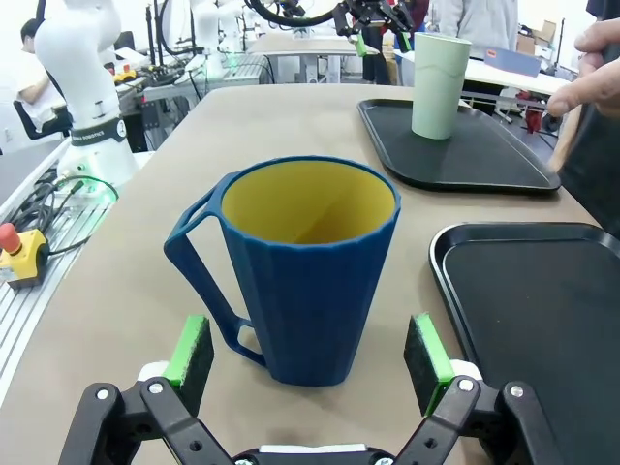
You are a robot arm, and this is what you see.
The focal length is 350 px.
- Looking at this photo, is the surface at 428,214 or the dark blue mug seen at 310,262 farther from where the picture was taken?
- The surface at 428,214
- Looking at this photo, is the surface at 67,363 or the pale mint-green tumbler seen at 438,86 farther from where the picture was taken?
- The pale mint-green tumbler seen at 438,86
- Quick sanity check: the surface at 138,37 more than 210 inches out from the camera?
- No
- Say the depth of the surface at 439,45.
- 41.4 centimetres
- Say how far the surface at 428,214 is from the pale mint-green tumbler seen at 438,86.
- 23.3 centimetres
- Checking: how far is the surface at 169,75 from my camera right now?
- 166.3 centimetres
